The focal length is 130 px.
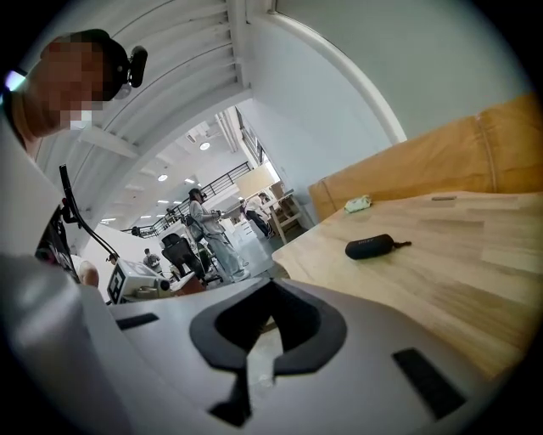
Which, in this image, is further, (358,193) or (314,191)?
(314,191)

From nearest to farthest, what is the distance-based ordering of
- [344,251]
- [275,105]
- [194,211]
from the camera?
[344,251]
[275,105]
[194,211]

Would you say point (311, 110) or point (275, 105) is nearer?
point (311, 110)

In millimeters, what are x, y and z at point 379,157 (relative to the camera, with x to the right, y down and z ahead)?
(587, -312, 528)

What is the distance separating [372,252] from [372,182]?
0.549 meters

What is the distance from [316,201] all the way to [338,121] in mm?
926

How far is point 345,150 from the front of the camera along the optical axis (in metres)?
0.777

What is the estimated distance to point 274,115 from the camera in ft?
4.604

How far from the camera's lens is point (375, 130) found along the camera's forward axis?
48.7 cm

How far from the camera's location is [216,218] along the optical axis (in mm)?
1734

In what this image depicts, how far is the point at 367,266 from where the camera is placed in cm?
32.0

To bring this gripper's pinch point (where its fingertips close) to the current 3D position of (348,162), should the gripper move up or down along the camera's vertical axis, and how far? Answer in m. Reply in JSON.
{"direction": "up", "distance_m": 0.443}

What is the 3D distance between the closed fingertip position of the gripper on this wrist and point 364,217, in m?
0.701

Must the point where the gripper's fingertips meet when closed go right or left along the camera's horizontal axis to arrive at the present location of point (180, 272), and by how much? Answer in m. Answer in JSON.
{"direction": "left", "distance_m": 1.421}

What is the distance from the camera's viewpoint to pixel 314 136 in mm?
1007

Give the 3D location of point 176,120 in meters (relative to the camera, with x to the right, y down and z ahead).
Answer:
(-1.310, -1.323, 1.280)

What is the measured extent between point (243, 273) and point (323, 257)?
1620mm

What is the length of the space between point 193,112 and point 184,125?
0.214 meters

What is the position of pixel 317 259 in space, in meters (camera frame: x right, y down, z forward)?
(0.204, 0.190, 0.517)

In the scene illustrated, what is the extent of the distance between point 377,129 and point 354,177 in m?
0.356

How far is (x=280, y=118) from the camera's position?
1327 millimetres

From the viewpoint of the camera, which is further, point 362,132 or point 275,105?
point 275,105

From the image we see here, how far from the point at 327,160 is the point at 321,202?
496 mm

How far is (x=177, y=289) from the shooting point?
1148 millimetres

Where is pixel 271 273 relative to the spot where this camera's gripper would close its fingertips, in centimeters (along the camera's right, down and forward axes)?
(1.5, 70.5, 149.0)

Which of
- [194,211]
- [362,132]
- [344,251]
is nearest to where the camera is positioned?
[344,251]

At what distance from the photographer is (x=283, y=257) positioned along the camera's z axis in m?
0.711
